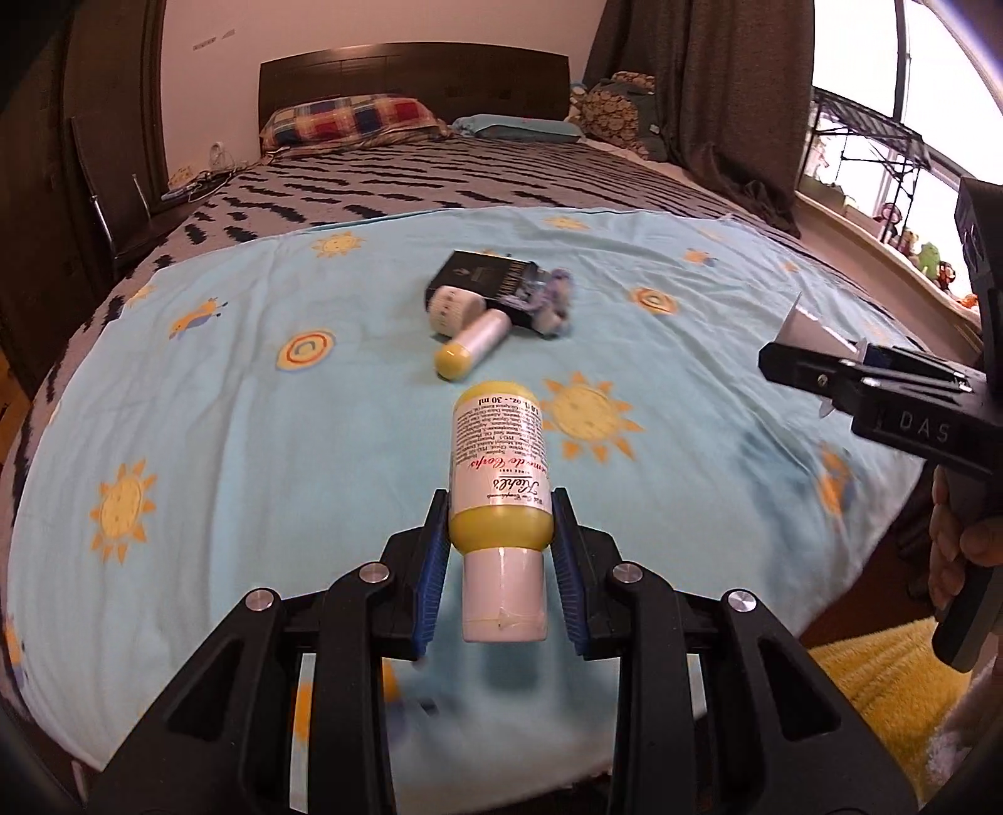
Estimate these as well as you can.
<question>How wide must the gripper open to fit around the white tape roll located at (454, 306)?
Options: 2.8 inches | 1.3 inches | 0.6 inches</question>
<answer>1.3 inches</answer>
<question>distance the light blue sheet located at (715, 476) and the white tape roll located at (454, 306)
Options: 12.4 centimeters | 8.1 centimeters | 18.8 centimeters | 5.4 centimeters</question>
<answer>18.8 centimeters</answer>
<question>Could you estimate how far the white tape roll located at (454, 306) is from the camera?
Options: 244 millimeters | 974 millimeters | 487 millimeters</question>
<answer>244 millimeters</answer>
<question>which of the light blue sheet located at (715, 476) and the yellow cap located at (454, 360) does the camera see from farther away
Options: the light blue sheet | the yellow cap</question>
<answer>the yellow cap</answer>
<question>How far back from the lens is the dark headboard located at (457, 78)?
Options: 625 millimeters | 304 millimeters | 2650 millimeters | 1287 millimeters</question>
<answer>1287 millimeters</answer>
